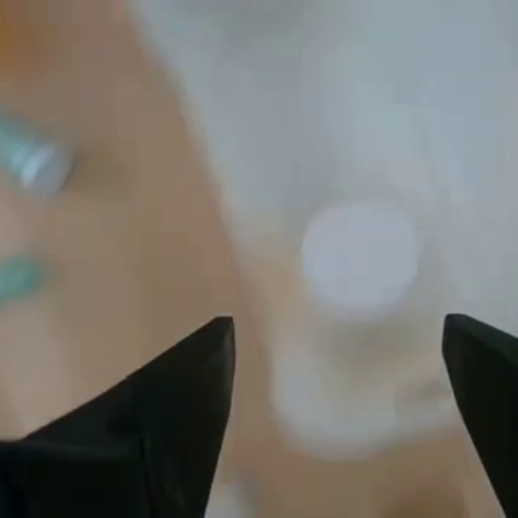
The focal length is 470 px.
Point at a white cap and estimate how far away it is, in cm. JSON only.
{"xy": [361, 243], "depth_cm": 25.3}
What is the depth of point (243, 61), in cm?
25.2
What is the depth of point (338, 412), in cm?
26.1
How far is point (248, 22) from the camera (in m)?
0.25
